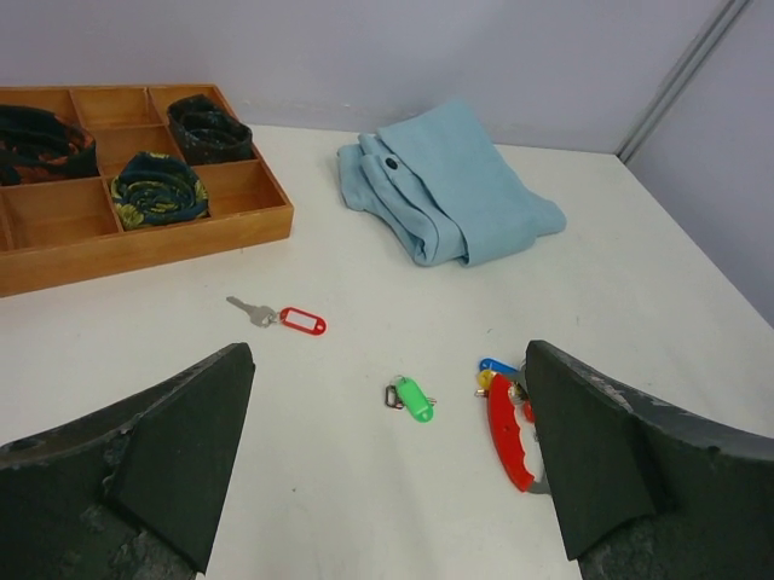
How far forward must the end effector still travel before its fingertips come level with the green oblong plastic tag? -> 13.3 centimeters
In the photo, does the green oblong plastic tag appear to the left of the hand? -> no
